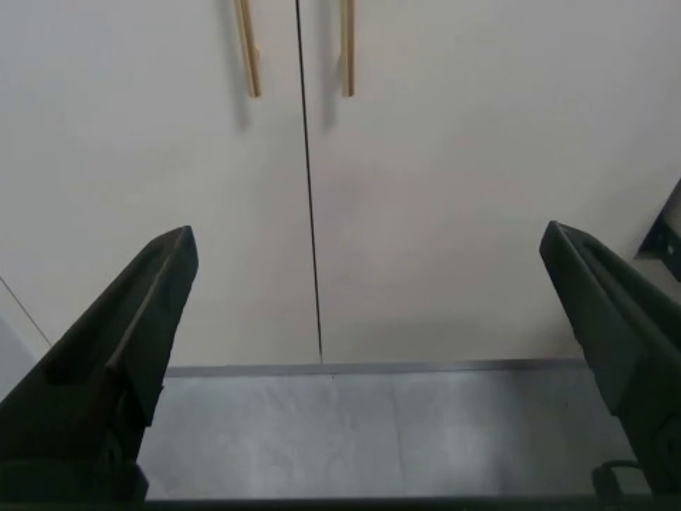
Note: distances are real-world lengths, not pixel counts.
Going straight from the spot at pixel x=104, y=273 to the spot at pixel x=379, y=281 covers 32.0 cm.
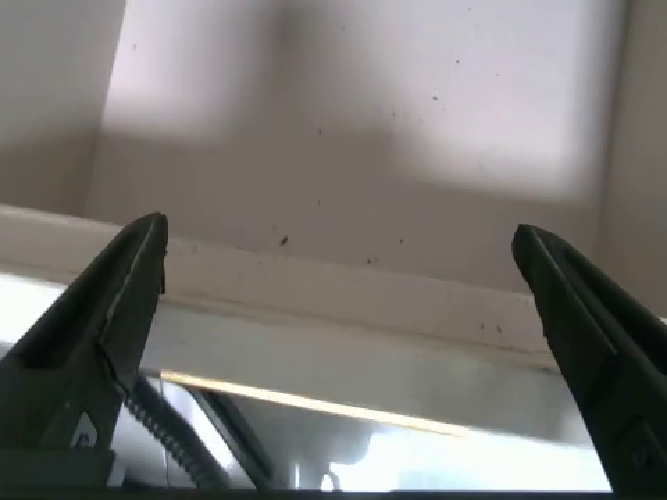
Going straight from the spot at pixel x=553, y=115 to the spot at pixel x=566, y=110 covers 0.8 cm.
